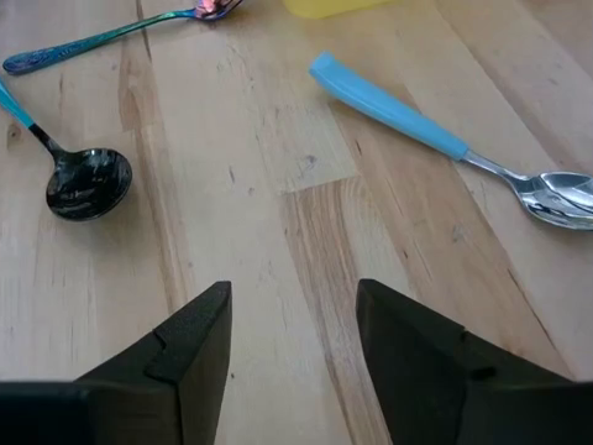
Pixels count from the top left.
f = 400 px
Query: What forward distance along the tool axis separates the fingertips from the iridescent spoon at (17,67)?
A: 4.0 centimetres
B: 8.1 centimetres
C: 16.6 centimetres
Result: C
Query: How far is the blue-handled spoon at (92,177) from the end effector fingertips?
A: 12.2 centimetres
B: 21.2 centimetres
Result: A
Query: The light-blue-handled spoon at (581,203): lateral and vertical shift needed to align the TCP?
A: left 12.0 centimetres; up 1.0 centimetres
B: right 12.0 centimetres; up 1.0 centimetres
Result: B
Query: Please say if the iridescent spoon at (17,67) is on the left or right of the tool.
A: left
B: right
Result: A
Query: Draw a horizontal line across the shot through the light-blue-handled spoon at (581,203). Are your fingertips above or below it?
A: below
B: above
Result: A
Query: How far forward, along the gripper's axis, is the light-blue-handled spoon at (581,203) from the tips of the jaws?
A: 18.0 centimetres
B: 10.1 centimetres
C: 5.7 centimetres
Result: C
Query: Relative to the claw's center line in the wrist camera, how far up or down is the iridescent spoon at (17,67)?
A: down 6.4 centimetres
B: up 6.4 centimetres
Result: B
